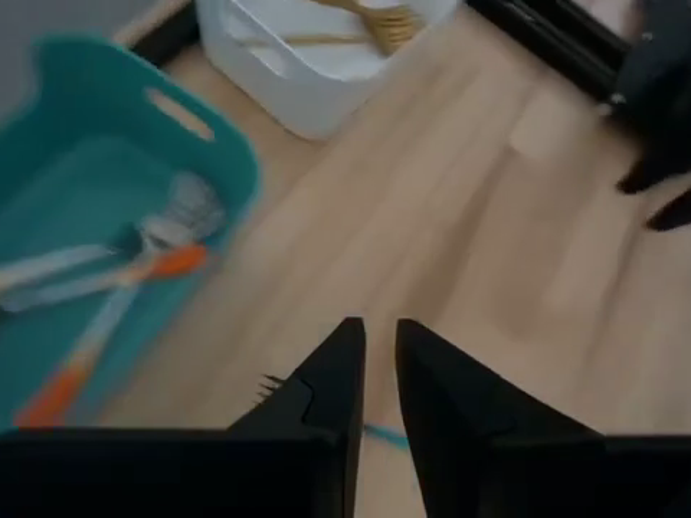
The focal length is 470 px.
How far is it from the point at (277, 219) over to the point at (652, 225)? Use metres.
0.219 metres
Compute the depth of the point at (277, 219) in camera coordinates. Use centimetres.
32.4 centimetres
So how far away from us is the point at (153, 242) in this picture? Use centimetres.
28.8 centimetres
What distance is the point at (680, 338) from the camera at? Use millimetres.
383 millimetres
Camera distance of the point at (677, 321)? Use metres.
0.388 metres
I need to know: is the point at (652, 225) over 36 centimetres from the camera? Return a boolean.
False
